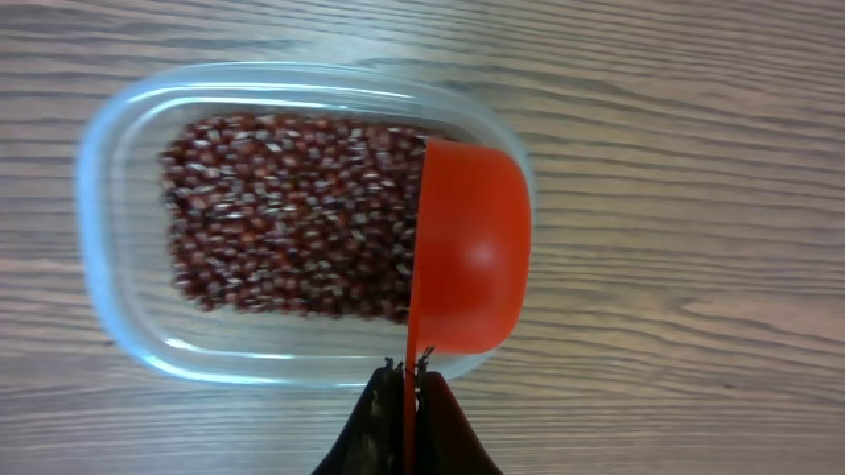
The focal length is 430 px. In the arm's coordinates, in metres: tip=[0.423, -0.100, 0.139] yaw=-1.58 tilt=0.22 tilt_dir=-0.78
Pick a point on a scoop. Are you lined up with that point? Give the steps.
Scoop: pixel (473, 218)
Spot straight below the gripper: (384, 247)
Offset right in the image ≈ 0.016 m
Offset up in the image ≈ 0.036 m
Image right, in the arm's axes = (cos(yaw), sin(yaw)) = (cos(-1.58), sin(-1.58)) = (-0.009, -1.000)
Image up, in the arm's axes = (-sin(yaw), cos(yaw)) = (1.000, -0.009)
Move = offset right × image right + offset up × image up = 0.016 × (-0.009, -1.000) + 0.036 × (1.000, -0.009) = (0.036, -0.016) m
Target = tip + move = (0.423, -0.100) + (0.036, -0.016) = (0.459, -0.116) m
Distance to move = √(0.036² + (-0.016)²) = 0.039 m
Lined up (within 0.02 m)? 0.039 ≥ 0.02, so no
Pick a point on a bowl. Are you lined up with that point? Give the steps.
Bowl: pixel (221, 345)
Spot straight below the gripper: (384, 247)
Offset right in the image ≈ -0.090 m
Offset up in the image ≈ -0.064 m
Image right, in the arm's axes = (cos(yaw), sin(yaw)) = (cos(-1.58), sin(-1.58)) = (-0.009, -1.000)
Image up, in the arm's axes = (-sin(yaw), cos(yaw)) = (1.000, -0.009)
Move = offset right × image right + offset up × image up = -0.090 × (-0.009, -1.000) + (-0.064) × (1.000, -0.009) = (-0.063, 0.091) m
Target = tip + move = (0.423, -0.100) + (-0.063, 0.091) = (0.360, -0.009) m
Distance to move = √((-0.063)² + 0.091²) = 0.111 m
Lined up (within 0.02 m)? 0.111 ≥ 0.02, so no
